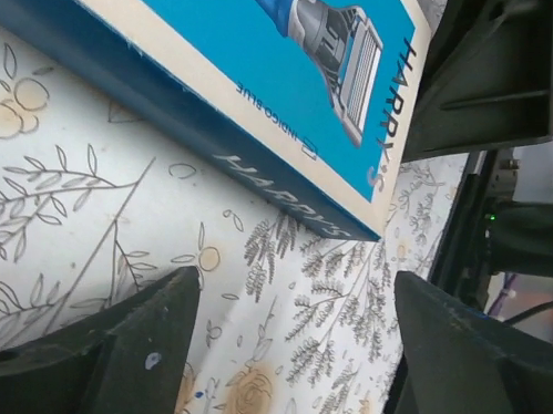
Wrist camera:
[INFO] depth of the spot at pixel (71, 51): 109 mm
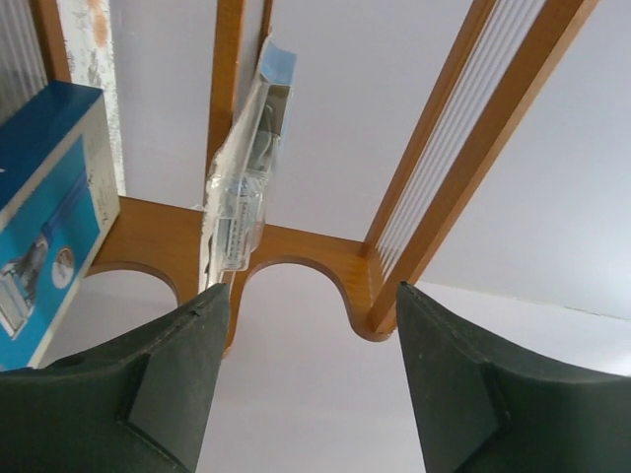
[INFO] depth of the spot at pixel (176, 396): 92 mm
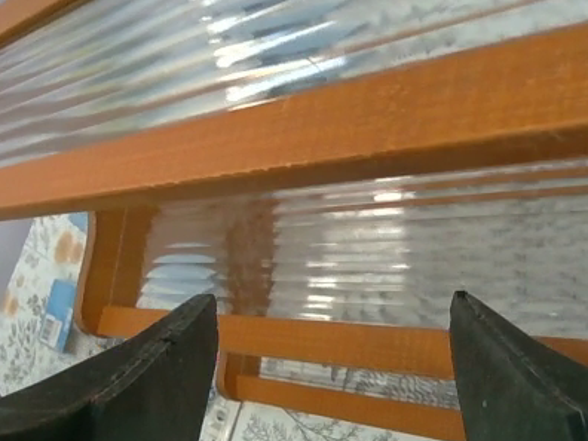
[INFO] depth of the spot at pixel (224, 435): 524 mm
